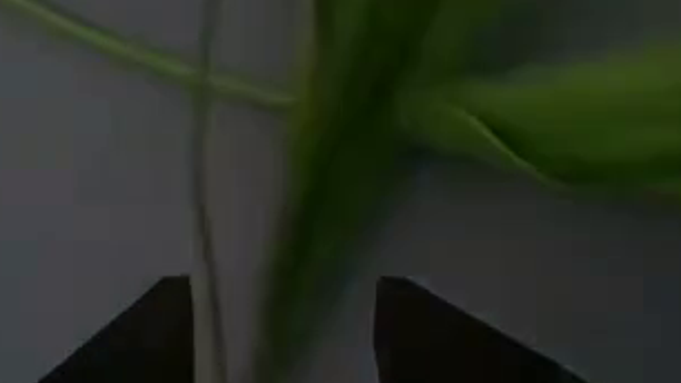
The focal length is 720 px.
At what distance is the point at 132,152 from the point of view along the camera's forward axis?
180mm

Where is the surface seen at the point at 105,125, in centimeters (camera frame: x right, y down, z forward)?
(-6.2, -1.7, 18.4)

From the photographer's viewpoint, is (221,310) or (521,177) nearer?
(521,177)

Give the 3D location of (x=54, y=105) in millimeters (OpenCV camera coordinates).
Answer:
(-79, -24, 190)

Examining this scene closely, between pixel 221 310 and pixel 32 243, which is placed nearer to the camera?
pixel 221 310

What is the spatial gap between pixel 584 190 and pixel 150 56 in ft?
0.345

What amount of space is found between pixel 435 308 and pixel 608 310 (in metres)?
0.060

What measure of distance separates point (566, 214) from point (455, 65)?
0.115ft

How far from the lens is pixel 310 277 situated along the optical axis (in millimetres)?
161

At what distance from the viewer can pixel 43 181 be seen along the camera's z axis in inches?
7.55

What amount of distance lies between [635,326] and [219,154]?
0.305ft

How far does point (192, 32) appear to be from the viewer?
174 millimetres

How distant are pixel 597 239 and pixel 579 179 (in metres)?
0.014

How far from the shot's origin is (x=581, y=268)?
14.3 centimetres

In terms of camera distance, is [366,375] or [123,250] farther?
[123,250]

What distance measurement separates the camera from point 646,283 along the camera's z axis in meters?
0.139

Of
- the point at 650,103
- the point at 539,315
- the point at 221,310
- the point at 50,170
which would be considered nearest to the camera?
the point at 650,103

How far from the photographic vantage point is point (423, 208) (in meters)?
0.153

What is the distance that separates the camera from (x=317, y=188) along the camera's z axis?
156 millimetres

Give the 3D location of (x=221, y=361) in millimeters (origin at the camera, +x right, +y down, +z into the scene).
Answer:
(-28, 40, 170)

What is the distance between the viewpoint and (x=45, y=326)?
191mm

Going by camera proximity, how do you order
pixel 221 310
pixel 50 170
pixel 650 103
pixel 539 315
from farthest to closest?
1. pixel 50 170
2. pixel 221 310
3. pixel 539 315
4. pixel 650 103

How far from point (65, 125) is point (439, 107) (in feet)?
0.342
